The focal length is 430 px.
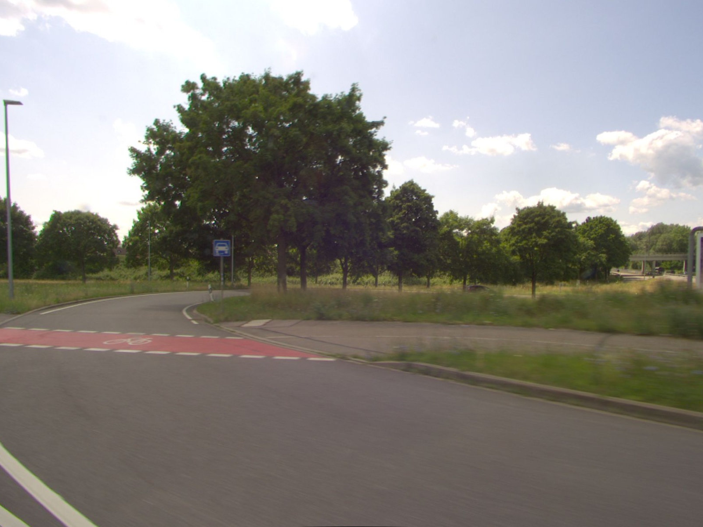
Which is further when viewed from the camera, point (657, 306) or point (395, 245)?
point (395, 245)

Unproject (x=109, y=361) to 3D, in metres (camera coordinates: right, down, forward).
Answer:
(-4.39, 1.71, 7.79)

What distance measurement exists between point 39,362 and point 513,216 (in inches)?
2429

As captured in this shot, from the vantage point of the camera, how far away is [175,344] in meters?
10.2

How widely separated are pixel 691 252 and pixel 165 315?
41.1 m

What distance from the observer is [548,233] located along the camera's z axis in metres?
56.5

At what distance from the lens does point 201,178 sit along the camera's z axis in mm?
23403

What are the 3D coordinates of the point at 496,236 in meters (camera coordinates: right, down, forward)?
(18.67, -3.37, 55.67)

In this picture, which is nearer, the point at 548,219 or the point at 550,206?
the point at 548,219

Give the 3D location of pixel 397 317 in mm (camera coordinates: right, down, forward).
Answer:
(1476, 1656, 13620)

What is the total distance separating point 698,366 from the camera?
516 cm

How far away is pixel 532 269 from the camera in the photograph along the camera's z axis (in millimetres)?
58056

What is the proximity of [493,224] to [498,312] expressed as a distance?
4769 cm

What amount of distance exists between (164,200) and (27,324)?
37.6ft

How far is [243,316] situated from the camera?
1607 centimetres

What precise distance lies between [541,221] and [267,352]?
55.6m

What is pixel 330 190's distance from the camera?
22.7 meters

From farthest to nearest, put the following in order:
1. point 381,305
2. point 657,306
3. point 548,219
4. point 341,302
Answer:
point 548,219 → point 341,302 → point 381,305 → point 657,306

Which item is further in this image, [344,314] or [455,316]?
[344,314]

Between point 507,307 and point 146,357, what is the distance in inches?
375

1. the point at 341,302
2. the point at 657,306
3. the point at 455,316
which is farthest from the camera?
the point at 341,302

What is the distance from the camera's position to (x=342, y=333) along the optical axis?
11.8m

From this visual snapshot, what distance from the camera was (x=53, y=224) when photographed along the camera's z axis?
59540 mm
